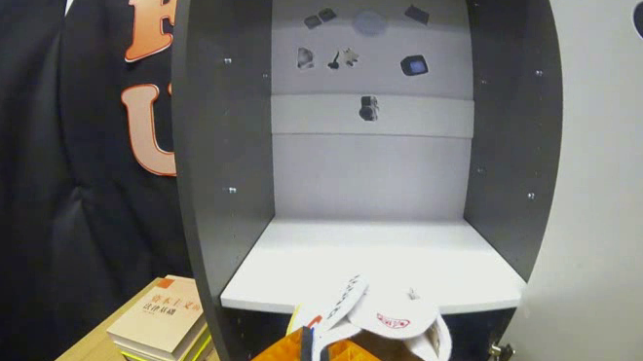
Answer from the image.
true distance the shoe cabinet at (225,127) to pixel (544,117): 353mm.
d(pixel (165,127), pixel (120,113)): 192mm.
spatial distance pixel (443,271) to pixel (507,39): 362mm.
